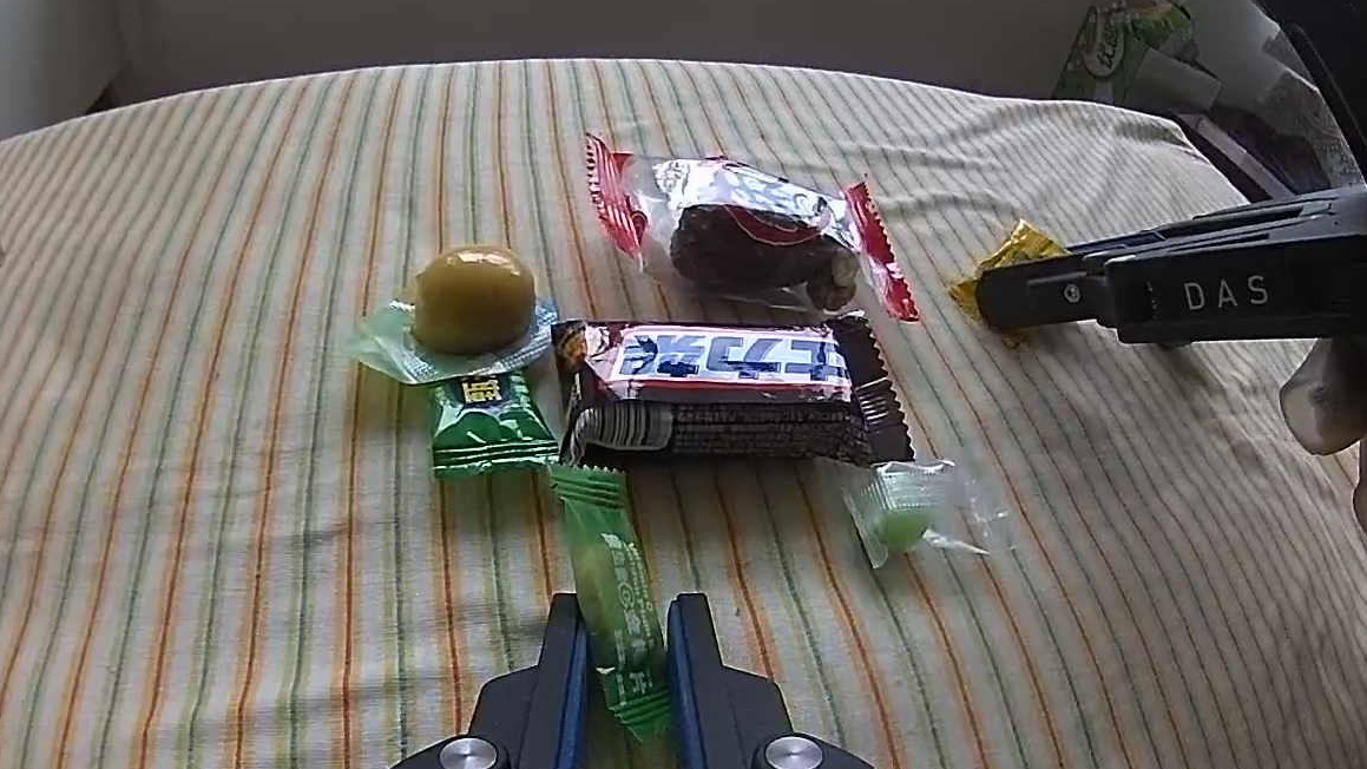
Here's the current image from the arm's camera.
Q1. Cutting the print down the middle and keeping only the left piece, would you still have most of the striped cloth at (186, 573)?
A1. yes

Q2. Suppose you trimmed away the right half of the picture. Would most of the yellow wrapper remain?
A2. no

